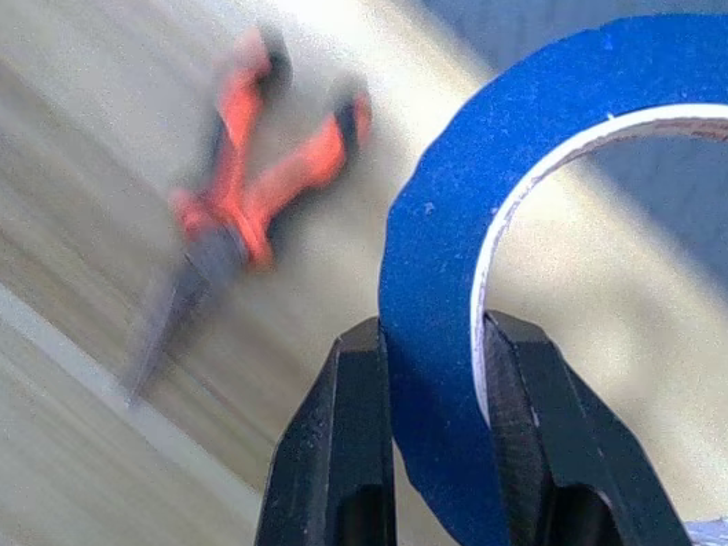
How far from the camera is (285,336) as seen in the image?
0.638 feet

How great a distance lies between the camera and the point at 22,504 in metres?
0.165

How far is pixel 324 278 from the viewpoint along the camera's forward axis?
0.667 ft

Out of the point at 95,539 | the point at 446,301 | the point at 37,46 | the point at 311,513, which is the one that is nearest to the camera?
the point at 311,513

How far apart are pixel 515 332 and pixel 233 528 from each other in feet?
0.441

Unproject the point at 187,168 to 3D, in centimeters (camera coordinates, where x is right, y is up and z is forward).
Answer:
(-6.5, 3.8, 20.2)

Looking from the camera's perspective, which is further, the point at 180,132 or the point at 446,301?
the point at 180,132

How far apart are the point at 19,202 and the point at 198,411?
93 mm

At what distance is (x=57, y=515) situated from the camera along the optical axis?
16.7cm

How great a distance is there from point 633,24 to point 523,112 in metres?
0.025

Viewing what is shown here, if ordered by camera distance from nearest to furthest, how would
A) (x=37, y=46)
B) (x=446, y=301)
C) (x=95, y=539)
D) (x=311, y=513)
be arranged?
(x=311, y=513) < (x=446, y=301) < (x=95, y=539) < (x=37, y=46)

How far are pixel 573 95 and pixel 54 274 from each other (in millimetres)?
168

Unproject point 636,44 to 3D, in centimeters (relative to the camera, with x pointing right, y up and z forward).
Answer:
(4.8, 4.0, 9.4)

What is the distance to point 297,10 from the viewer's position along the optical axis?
23.2 centimetres

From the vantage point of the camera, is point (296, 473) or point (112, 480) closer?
point (296, 473)

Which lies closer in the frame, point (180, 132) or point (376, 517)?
point (376, 517)

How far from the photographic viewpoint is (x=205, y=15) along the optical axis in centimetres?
22.2

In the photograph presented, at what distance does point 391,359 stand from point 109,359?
0.415 ft

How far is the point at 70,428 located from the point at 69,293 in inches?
1.73

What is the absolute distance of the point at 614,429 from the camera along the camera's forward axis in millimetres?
68

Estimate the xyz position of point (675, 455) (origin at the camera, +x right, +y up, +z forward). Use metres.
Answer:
(0.123, -0.072, 0.207)

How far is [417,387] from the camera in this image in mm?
90

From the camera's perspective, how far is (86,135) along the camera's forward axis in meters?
0.197
